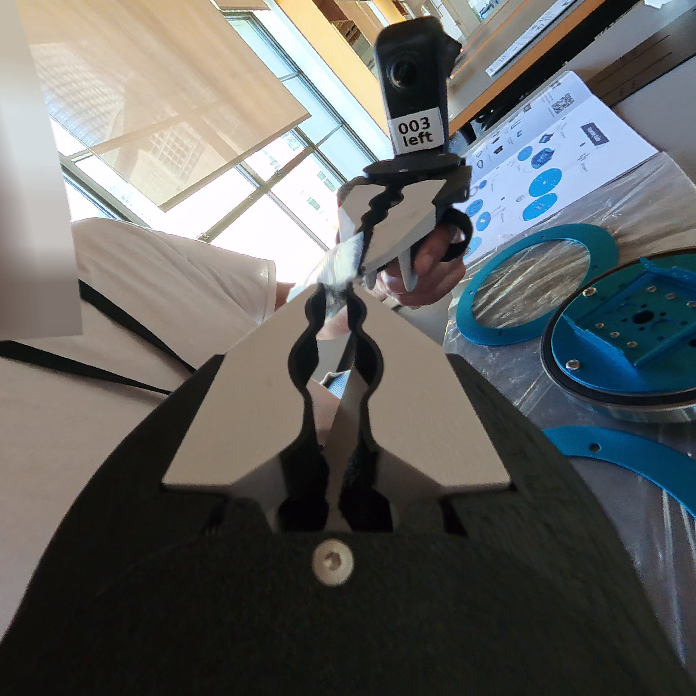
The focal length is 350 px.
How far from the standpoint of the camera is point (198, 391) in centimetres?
8.3

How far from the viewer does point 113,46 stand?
6.551 ft

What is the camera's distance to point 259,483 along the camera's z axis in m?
0.07

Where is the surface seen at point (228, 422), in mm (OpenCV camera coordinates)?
(-26, 16, 76)

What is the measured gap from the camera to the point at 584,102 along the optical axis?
388mm

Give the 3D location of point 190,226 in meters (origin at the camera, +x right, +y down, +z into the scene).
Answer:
(-1.035, -0.804, 2.167)

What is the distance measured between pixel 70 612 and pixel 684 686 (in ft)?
0.26

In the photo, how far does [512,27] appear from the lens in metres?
1.33

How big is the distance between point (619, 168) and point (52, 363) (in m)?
0.47

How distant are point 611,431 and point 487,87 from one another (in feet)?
3.48

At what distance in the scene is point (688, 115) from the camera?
0.844 feet

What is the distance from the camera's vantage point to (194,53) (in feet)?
8.17

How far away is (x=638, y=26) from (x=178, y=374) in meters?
0.70

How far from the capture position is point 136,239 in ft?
1.19

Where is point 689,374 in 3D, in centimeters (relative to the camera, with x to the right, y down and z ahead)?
(12.9, 0.9, 13.7)

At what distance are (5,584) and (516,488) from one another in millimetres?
262

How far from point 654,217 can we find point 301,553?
0.28 m

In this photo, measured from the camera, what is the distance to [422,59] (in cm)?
21.0
